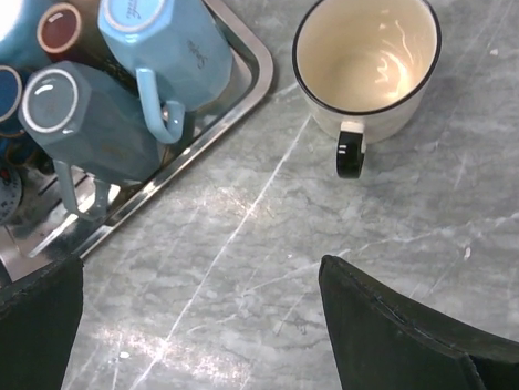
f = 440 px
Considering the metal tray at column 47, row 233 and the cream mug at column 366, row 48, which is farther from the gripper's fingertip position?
metal tray
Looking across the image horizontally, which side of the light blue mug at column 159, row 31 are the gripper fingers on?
right
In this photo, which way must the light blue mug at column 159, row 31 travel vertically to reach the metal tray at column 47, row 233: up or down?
down
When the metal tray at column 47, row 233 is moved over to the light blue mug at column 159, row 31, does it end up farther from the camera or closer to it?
closer
